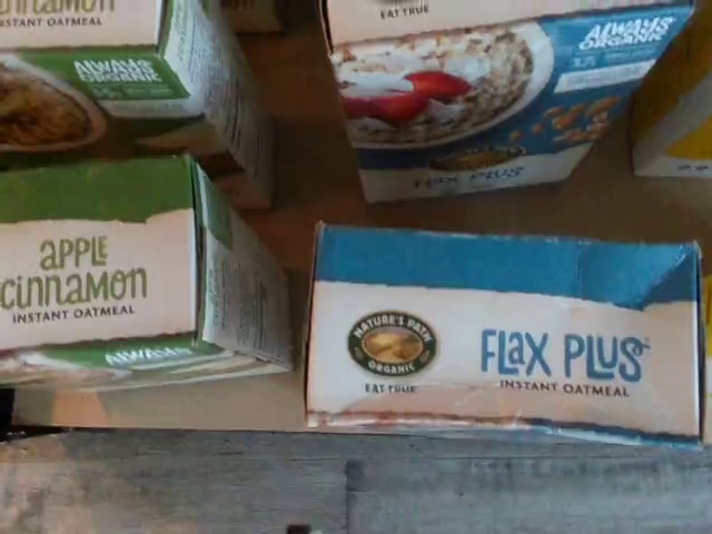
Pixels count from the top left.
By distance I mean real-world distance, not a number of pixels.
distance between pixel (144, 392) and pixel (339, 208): 168 mm
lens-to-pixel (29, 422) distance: 422 mm
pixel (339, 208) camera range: 432 mm
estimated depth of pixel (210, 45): 296 mm
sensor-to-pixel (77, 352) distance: 220 mm
